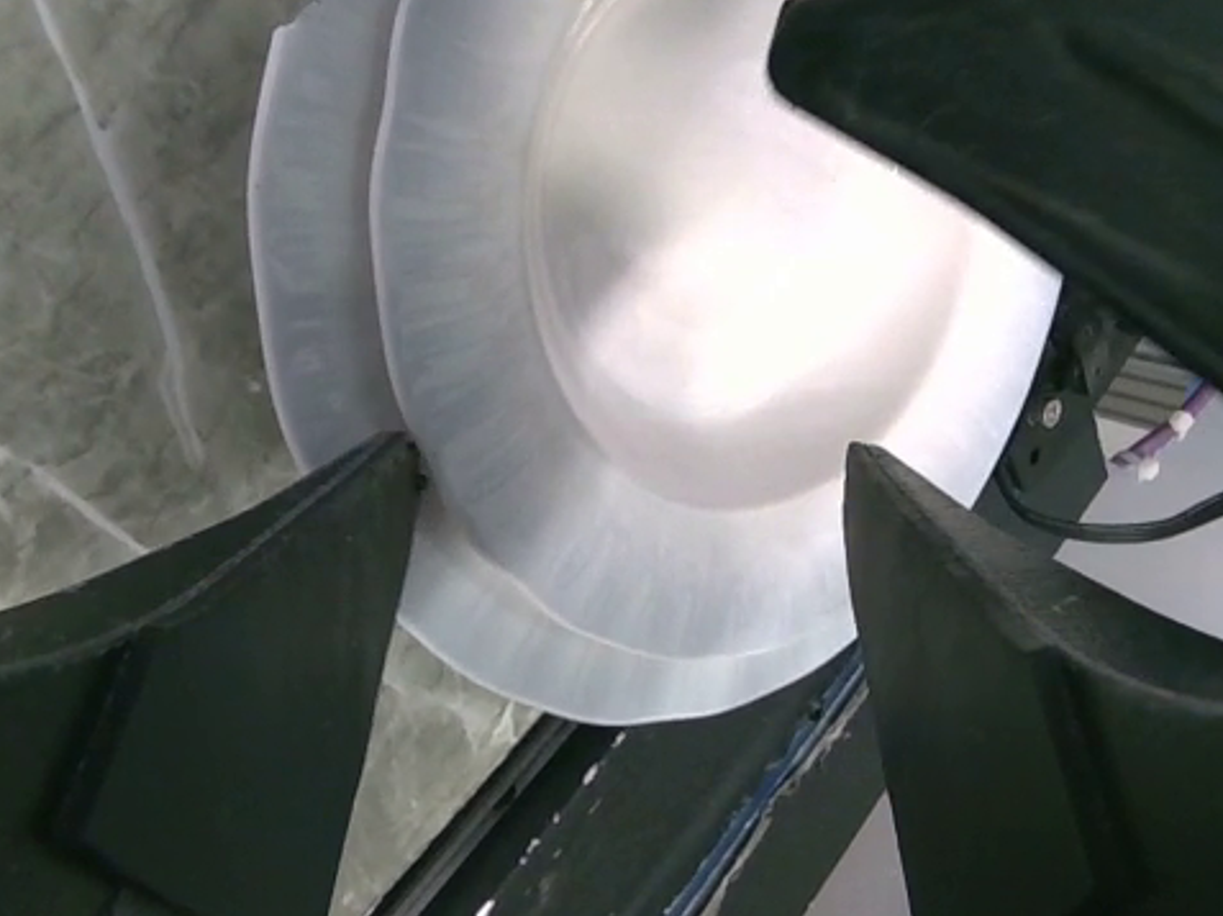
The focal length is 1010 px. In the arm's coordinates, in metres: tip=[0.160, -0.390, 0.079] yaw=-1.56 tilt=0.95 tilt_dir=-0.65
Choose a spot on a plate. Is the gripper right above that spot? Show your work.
Plate: pixel (657, 291)
Where the gripper would land: (536, 427)
Offset right in the picture ~ 0.045 m
Offset up in the picture ~ 0.018 m
Picture right, in the arm's axes = (cos(yaw), sin(yaw)) = (cos(-1.56), sin(-1.56)) = (0.011, -1.000)
Picture up, in the arm's axes = (-sin(yaw), cos(yaw)) = (1.000, 0.011)
Move = offset right * picture right + offset up * picture up = 0.045 * (0.011, -1.000) + 0.018 * (1.000, 0.011) = (0.018, -0.045) m
Target = tip + move = (0.160, -0.390) + (0.018, -0.045) = (0.178, -0.435) m
Distance to move = sqrt(0.018**2 + (-0.045)**2) = 0.048 m
Lined up (within 0.02 m)? 0.048 >= 0.02, so no
